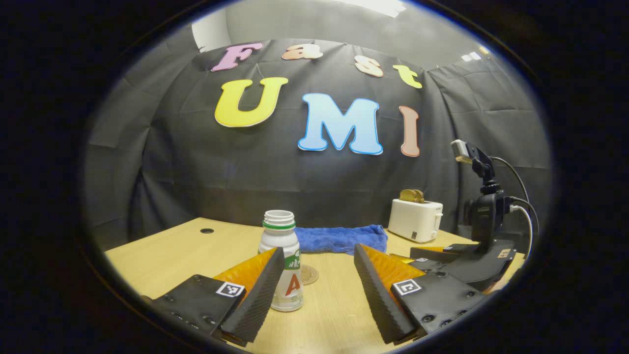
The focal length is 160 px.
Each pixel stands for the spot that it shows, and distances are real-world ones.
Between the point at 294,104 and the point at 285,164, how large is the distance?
0.289 metres

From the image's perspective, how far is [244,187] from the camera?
57.9 cm

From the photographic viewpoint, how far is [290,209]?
0.589 metres

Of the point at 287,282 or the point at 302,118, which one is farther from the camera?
the point at 302,118

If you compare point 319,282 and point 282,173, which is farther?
point 282,173

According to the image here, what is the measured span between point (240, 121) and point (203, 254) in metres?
0.580

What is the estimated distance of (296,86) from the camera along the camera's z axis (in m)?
0.577

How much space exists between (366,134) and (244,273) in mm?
658

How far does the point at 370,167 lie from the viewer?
2.042 ft

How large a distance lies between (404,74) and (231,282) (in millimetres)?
1163

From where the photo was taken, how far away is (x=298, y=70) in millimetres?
577

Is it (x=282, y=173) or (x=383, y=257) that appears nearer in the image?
(x=383, y=257)

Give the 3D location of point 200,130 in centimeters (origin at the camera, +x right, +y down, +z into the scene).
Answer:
(-54.2, -26.2, 56.3)

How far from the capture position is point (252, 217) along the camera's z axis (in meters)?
0.592

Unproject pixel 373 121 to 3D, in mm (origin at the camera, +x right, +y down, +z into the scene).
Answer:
(261, -290, 609)

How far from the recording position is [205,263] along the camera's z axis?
0.265 m

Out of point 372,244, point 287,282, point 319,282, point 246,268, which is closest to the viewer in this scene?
point 246,268

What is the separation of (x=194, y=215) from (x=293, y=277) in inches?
27.80

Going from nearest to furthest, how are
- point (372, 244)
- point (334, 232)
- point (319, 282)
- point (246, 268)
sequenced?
point (246, 268) → point (319, 282) → point (372, 244) → point (334, 232)

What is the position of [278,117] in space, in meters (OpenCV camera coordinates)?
(-0.145, -0.285, 0.576)

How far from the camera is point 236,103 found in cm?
56.2

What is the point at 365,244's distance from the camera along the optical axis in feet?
1.466

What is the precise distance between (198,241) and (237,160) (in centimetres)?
38.9
